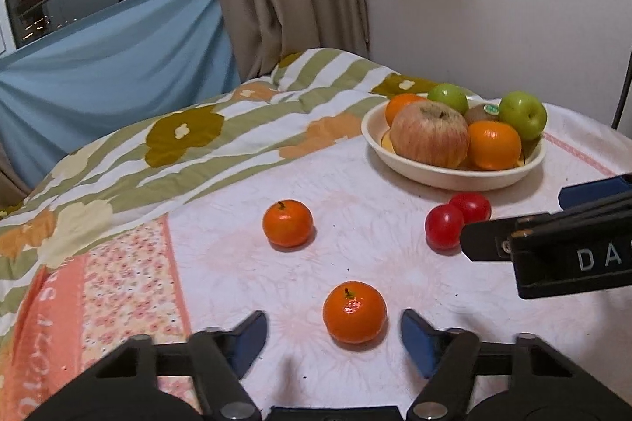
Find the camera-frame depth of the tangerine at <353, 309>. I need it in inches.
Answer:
Estimated at 7.0 in.
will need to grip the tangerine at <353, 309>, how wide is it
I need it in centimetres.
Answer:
I'd say 3.7 cm.
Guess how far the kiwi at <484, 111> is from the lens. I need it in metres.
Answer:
0.314 m.
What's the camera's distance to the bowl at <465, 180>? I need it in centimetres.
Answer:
That's 25.1 cm.
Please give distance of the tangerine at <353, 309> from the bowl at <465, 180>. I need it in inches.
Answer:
5.9 in or so.
